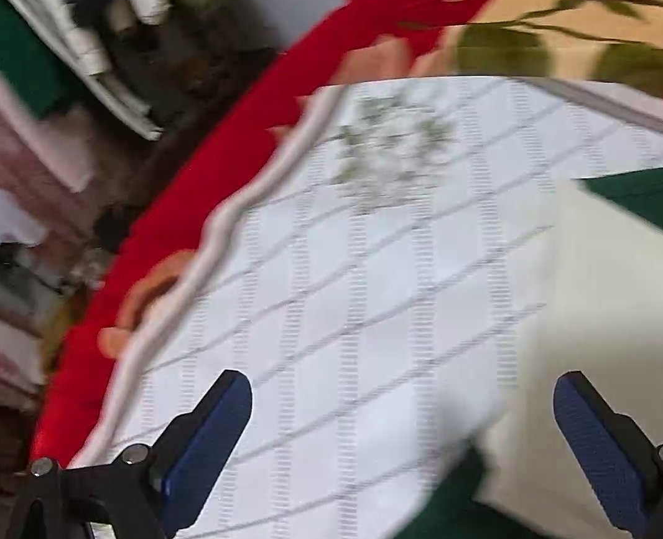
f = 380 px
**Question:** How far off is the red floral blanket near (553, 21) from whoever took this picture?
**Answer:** ~38.3 centimetres

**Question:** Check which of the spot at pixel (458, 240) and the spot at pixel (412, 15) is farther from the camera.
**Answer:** the spot at pixel (412, 15)

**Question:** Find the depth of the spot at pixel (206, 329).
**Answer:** ~37.4 centimetres

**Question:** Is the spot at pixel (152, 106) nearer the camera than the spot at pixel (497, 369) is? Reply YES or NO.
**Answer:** NO

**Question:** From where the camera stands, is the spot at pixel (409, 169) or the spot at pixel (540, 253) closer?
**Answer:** the spot at pixel (540, 253)

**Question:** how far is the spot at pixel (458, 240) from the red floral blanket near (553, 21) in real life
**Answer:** ~38.8 centimetres

